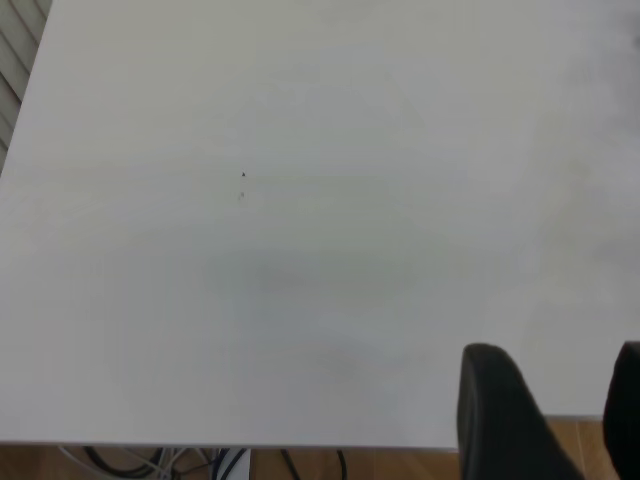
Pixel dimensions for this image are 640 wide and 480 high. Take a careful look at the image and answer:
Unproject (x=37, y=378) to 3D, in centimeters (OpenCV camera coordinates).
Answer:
(-22.2, 10.1, 47.5)

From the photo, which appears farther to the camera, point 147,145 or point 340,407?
point 147,145

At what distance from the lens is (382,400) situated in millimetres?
463

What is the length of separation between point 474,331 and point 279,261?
0.169 meters

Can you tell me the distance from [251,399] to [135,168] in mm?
242

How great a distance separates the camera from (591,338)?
48.1 cm

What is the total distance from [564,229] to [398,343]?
0.582ft

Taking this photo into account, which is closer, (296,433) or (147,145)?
(296,433)

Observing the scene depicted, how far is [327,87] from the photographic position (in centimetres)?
60.1

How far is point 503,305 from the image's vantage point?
0.495 metres

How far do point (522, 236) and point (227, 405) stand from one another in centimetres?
28.0

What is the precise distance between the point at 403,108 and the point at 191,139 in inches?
7.99

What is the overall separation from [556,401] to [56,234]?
0.429 metres

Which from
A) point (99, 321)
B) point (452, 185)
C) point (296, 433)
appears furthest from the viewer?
point (452, 185)

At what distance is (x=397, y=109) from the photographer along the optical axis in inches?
23.12

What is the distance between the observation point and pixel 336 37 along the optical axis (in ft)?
2.069

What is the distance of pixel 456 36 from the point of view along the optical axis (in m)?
0.628

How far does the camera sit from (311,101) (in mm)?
594

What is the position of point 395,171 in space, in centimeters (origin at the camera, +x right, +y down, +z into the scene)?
(6.2, -6.9, 55.6)

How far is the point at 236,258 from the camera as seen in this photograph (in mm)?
519

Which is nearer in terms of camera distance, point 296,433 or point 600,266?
point 296,433

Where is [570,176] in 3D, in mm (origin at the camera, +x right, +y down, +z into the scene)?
(217, -63, 550)

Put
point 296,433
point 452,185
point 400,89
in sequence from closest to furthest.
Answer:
point 296,433, point 452,185, point 400,89
